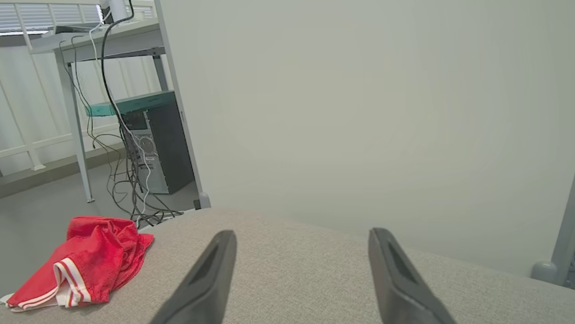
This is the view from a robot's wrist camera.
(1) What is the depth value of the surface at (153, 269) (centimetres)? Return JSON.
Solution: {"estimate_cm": 45.3}
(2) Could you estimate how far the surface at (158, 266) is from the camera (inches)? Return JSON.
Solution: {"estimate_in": 18.2}
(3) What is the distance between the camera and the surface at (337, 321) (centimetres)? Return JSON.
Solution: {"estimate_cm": 31.4}
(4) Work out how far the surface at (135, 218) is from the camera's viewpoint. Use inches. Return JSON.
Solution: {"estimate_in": 63.0}
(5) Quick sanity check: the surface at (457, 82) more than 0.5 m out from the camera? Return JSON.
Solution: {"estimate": true}
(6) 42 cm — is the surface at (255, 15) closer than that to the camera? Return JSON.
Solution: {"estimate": false}
